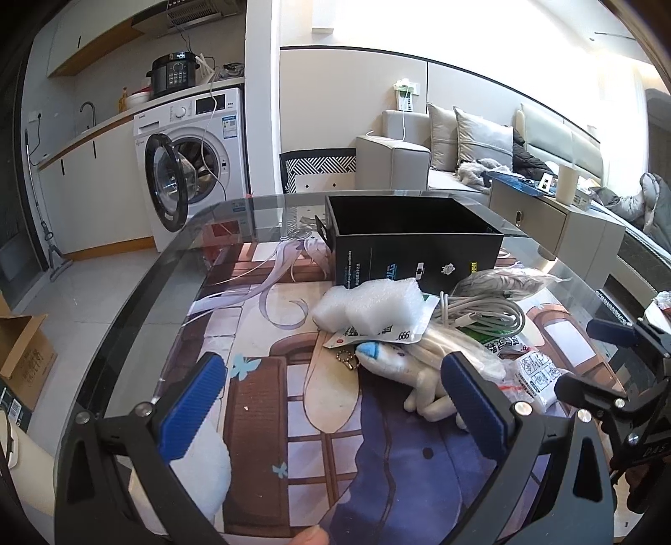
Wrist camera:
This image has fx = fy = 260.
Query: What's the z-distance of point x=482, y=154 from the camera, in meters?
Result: approximately 1.23 meters
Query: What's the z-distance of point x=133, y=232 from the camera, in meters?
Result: approximately 1.27 meters
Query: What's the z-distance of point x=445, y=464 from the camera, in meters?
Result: approximately 0.12 meters
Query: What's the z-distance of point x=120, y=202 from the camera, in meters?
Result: approximately 1.14 meters
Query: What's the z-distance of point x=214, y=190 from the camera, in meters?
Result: approximately 1.14 meters
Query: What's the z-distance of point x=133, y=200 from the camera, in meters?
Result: approximately 1.15 meters
